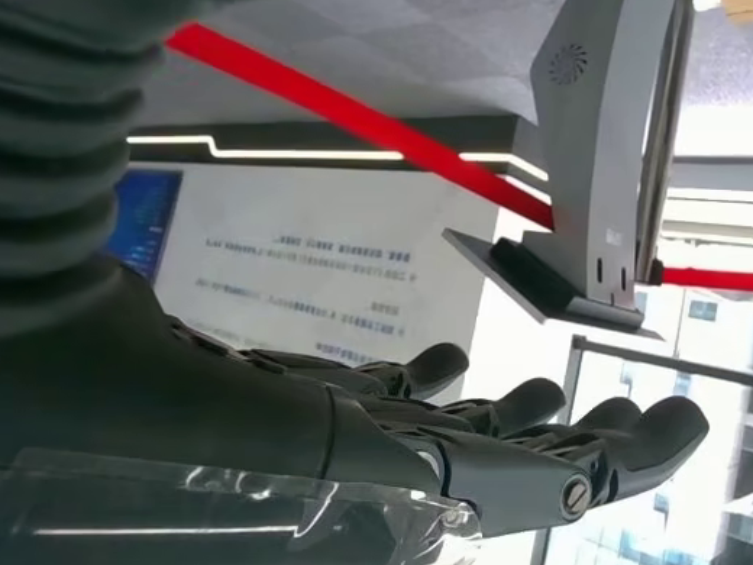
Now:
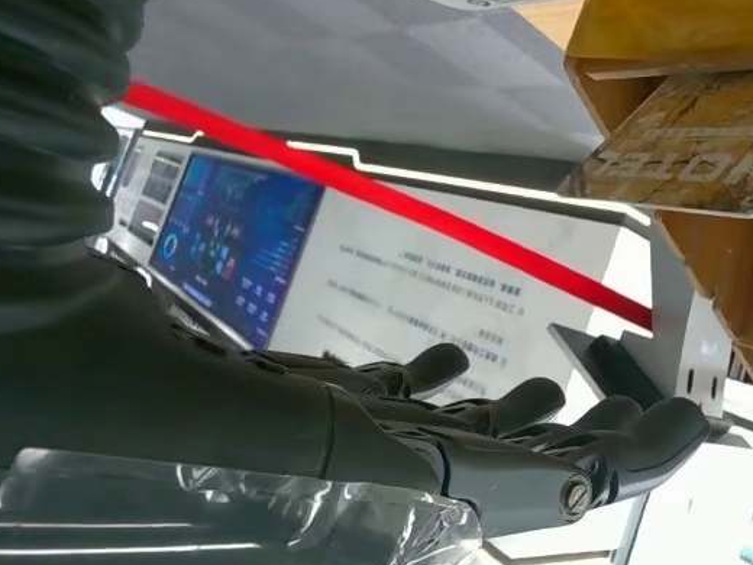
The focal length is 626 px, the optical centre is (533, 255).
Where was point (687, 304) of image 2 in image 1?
[586, 194]
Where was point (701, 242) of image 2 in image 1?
out of view
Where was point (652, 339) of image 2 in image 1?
[554, 235]
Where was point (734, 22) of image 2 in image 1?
out of view
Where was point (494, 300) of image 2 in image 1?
[383, 271]
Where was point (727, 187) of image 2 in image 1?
out of view
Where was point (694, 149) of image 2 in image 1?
out of view
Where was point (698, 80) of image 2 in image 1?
out of view
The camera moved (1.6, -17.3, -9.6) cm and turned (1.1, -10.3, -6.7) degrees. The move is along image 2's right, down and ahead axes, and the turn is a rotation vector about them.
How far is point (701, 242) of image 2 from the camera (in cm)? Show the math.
Same point in image 1: out of view, so can't triangulate
Depth: about 22.3 cm
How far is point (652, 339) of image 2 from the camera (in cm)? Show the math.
Same point in image 1: (554, 235)
Lens distortion: small
Without the rotation = (554, 235) rotated by (-1.1, 10.3, 6.7) degrees = (670, 256)
Disparity in y = 256 - 339 = -83 px
Pixels from centre = 256 - 255 = 1 px
Depth = (focal length * move down - pixels from centre * move ahead) / disparity = (626 * (-17.3) - 1 * (-9.6)) / (-83) = (-10829.8 - (-9.6)) / (-83) = -10820.2 / (-83) = 130.4 cm
